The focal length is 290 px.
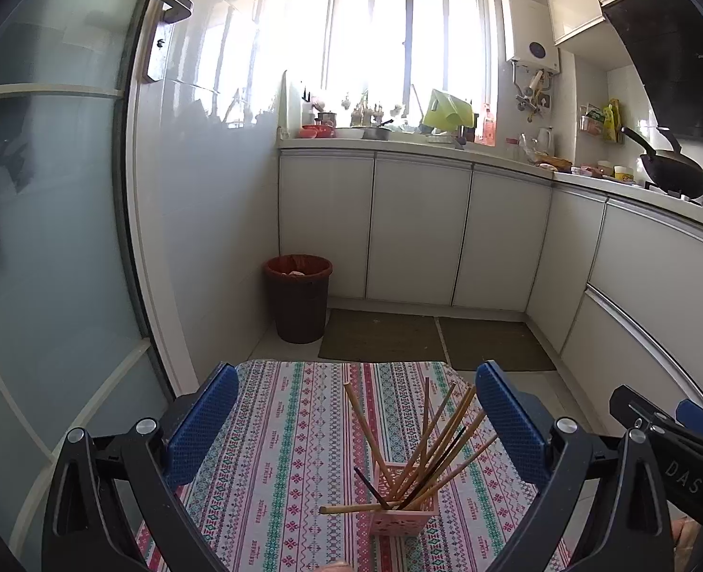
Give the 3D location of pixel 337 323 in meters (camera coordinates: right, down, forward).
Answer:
(-0.061, 0.159, 1.244)

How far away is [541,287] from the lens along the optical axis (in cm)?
109.1

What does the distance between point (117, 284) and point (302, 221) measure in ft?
3.02

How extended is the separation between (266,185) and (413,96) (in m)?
1.10

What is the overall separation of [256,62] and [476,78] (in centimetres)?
134.0

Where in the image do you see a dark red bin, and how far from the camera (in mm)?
(297, 298), 1015 mm

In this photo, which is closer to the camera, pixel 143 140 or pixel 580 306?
pixel 143 140

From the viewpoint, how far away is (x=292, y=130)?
1089 millimetres

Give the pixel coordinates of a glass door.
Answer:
(50, 258)

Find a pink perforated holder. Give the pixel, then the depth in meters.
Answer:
(403, 515), 0.240 meters

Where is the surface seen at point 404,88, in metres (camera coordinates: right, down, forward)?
(0.307, -1.171, 1.428)

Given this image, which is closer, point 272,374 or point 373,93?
point 272,374

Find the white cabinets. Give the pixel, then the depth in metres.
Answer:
[415,234], 1.146 metres

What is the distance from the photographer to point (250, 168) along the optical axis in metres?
0.85

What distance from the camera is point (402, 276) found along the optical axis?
4.035 ft

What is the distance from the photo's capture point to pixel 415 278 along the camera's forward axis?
4.030ft

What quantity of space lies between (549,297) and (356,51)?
5.637 feet

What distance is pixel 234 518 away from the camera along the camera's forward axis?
0.930 ft

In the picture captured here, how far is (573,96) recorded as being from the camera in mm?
960

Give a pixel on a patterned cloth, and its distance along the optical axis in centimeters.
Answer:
[283,449], 41.2 centimeters

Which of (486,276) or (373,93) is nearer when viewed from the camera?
(486,276)

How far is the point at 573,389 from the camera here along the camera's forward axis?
785 mm
